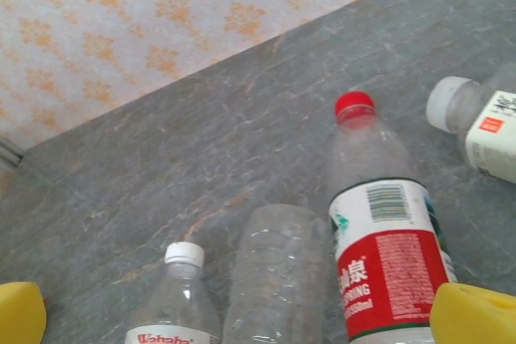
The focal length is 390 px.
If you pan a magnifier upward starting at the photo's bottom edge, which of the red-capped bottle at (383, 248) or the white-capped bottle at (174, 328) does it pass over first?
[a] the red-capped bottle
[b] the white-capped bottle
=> b
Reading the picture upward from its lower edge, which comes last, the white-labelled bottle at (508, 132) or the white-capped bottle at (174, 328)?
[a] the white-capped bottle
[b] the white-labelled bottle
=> b
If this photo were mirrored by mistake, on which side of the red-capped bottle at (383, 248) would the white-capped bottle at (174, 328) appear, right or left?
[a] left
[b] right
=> b
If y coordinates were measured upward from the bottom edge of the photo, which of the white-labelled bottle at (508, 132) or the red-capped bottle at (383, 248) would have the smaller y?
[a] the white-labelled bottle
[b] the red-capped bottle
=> b
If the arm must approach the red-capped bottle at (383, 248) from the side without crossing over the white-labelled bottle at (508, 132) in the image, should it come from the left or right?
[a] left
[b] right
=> a
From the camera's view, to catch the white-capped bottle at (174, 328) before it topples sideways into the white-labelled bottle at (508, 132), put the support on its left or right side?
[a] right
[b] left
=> a
